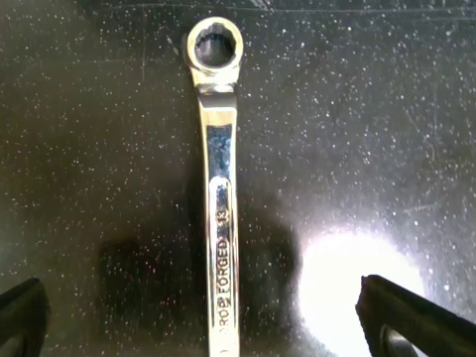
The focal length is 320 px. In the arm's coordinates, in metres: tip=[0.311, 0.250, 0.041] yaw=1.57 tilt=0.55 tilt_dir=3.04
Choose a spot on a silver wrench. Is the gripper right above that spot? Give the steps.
Silver wrench: at (214, 39)
Spot straight below the gripper: (196, 275)
Gap right in the image ~ 0.005 m
Gap up in the image ~ 0.097 m
Image right, in the arm's axes = (cos(yaw), sin(yaw)) = (cos(1.57), sin(1.57)) = (0.001, 1.000)
Image up, in the arm's axes = (-sin(yaw), cos(yaw)) = (-1.000, 0.001)
Move = gap right * image right + gap up * image up = 0.005 * (0.001, 1.000) + 0.097 * (-1.000, 0.001) = (-0.097, 0.005) m
New position = tip + move = (0.311, 0.250) + (-0.097, 0.005) = (0.214, 0.255) m
Distance to move = sqrt((-0.097)**2 + 0.005**2) = 0.097 m
Lined up (within 0.02 m)? 0.097 >= 0.02, so no
